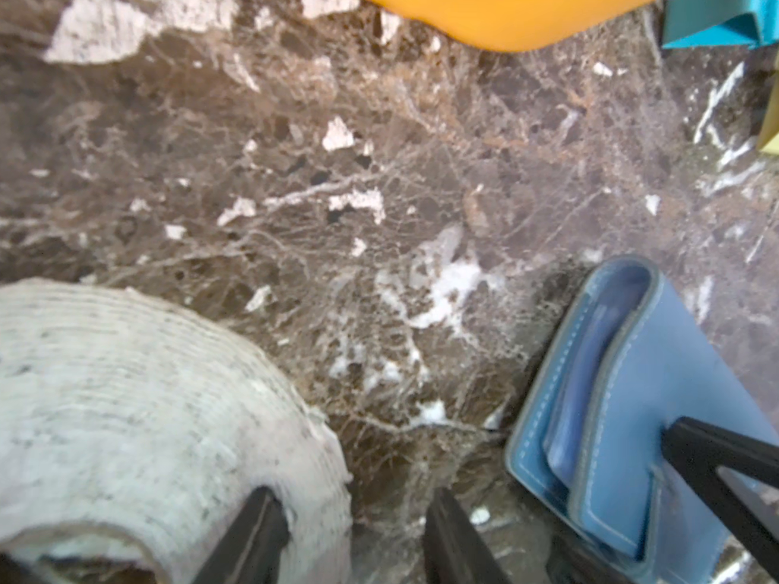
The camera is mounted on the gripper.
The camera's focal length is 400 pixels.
Prompt: is the blue binder clip @ (x=732, y=9) on the gripper's right side
Response: Yes.

Prompt: how much further does the gripper need to advance to be level with the blue binder clip @ (x=732, y=9)
In centimetres, please. A rough figure will do. Write numbers in words.
Response: Nine centimetres.

